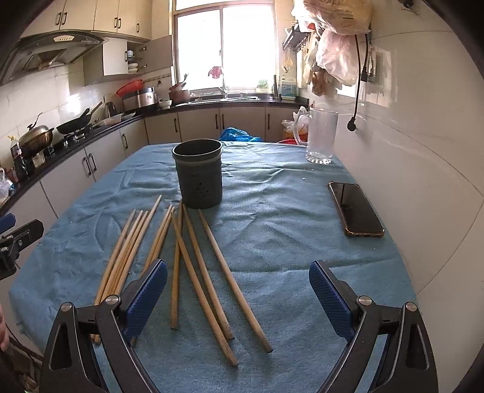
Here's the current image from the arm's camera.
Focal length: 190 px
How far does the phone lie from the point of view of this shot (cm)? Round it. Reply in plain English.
Its depth is about 30 centimetres.
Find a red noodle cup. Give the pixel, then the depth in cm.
I can't spot any red noodle cup.
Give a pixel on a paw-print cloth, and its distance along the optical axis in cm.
I can't spot any paw-print cloth.
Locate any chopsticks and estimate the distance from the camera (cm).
(191, 269), 21 centimetres
